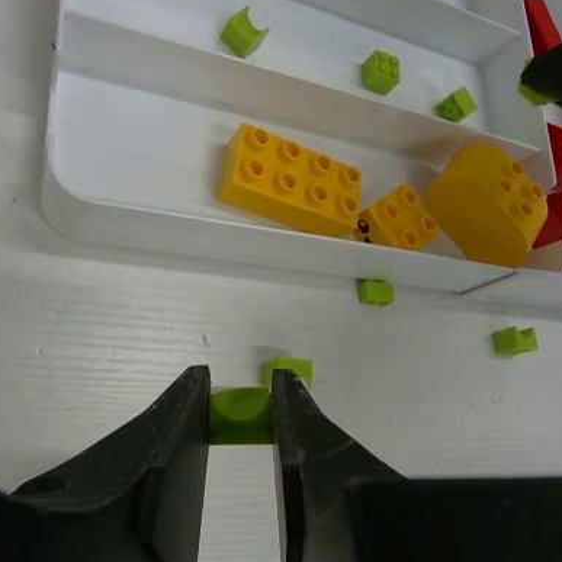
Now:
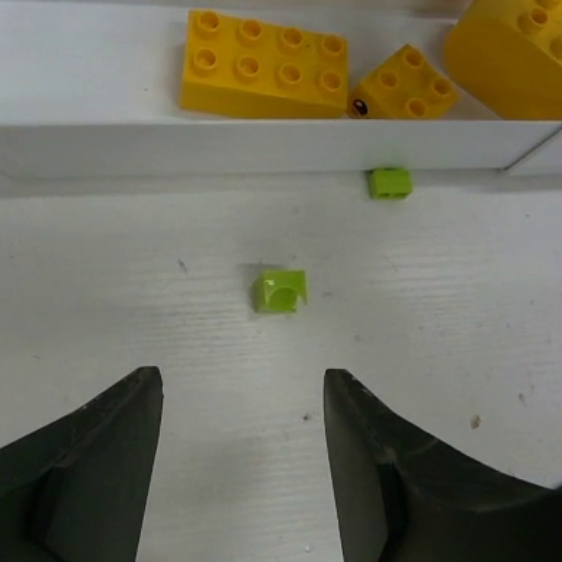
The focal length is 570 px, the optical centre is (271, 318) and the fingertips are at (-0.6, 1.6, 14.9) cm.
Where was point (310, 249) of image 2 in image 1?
[309, 339]
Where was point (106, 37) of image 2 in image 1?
[160, 125]
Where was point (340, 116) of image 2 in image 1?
[351, 236]
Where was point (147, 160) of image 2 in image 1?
[192, 245]
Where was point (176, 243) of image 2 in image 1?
[202, 319]
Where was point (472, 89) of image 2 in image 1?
[448, 229]
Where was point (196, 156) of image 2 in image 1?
[235, 249]
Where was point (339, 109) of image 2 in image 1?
[350, 228]
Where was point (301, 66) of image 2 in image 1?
[328, 188]
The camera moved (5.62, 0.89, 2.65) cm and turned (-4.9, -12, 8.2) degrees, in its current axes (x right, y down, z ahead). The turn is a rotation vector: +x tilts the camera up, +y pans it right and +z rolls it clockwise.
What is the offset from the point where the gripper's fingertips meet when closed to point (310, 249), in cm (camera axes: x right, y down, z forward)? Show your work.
Match in image 1: (309, 339)
Lens distortion: small
Without the rotation = (309, 339) rotated by (4.9, 12, -8.2) degrees = (431, 275)
Parallax in x = 431 − 310 = 121 px
Pixels from centre = 431 − 271 = 160 px
Depth = (focal length × move right − pixels from centre × move ahead) ÷ parallax = (570 × 5.62 − 160 × 2.65) ÷ 121 = (3203.4 − 424) ÷ 121 = 2779.4 ÷ 121 = 23.0 cm
Right of the camera = (x − centre x) × depth ÷ focal length = (310 − 271) × 23.0 ÷ 570 = 1.6 cm
Down from the camera = (y − centre y) × depth ÷ focal length = (249 − 318) × 23.0 ÷ 570 = -2.8 cm
Offset = (right, down, depth) − fingertips = (1.6, -2.8, 23.0) − (-0.6, 1.6, 14.9) = (2.2, -4.4, 8.1) cm
Between the fingers? no
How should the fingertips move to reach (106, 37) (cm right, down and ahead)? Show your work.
Match in image 1: (160, 125)
Lens distortion: small
Without the rotation = (160, 125) rotated by (4.9, 12, -8.2) degrees = (249, 84)
Parallax in x = 249 − 106 = 143 px
Pixels from centre = 249 − 271 = -22 px
Depth = (focal length × move right − pixels from centre × move ahead) ÷ parallax = (570 × 5.62 − (-22) × 2.65) ÷ 143 = (3203.4 − (-58.3)) ÷ 143 = 3261.7 ÷ 143 = 22.8 cm
Right of the camera ≈ -6.7 cm
Down from the camera ≈ -11.4 cm
Offset = (right, down, depth) − fingertips = (-6.7, -11.4, 22.8) − (-0.6, 1.6, 14.9) = (-6.1, -13.0, 7.9) cm
Between the fingers? no
